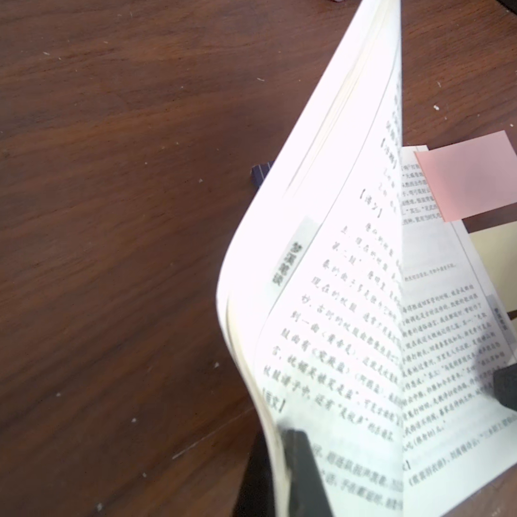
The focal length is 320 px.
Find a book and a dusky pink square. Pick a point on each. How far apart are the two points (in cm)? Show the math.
Book: pixel (367, 328), depth: about 11.6 cm
Dusky pink square: pixel (474, 172), depth: about 23.4 cm
Offset in the image plane: about 13.6 cm
Depth offset = 23.4 - 11.6 = 11.8 cm
Straight-line distance = sqrt(offset in the image plane^2 + depth offset^2) = sqrt(13.6^2 + 11.8^2) = 18.0 cm
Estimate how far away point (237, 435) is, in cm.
13.9
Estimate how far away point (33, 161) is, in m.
0.154
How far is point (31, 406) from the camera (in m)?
0.124
